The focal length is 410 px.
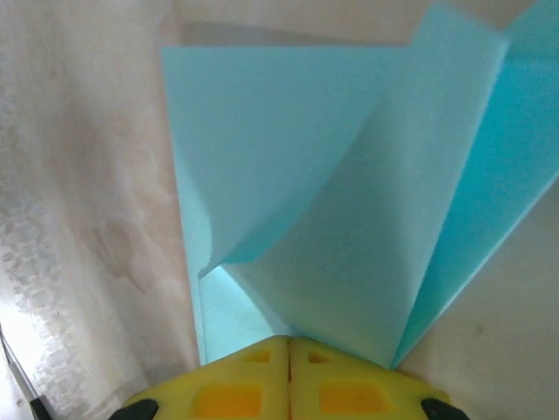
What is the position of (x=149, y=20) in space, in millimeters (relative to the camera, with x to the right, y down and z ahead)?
(-34, -49, 104)

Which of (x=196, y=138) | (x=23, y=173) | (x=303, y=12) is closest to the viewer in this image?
(x=303, y=12)

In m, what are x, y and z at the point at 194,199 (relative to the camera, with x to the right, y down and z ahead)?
(-0.022, -0.003, 0.108)

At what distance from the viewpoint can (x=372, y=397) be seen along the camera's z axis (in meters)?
0.071

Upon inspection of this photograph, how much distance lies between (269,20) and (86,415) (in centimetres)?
33.5

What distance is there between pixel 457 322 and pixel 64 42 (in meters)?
0.159

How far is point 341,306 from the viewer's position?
7.9 centimetres

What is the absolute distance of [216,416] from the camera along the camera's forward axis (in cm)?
7.2

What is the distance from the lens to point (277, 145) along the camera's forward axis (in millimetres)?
79

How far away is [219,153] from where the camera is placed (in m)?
0.093

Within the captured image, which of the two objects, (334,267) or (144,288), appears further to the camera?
(144,288)

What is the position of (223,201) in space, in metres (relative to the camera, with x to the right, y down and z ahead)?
(-0.013, -0.002, 0.098)

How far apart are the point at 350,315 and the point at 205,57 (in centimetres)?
6.2

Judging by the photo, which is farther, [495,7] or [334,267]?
[334,267]

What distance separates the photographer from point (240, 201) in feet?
0.305

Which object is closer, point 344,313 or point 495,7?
point 495,7

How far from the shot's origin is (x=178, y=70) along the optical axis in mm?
98

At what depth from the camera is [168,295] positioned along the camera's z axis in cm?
14.0

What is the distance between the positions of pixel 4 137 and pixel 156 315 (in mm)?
197

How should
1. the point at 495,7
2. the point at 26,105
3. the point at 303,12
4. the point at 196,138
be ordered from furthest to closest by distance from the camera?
the point at 26,105 > the point at 196,138 > the point at 303,12 > the point at 495,7

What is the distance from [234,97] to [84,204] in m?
0.126

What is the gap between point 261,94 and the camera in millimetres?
78

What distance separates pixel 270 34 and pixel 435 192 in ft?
0.139
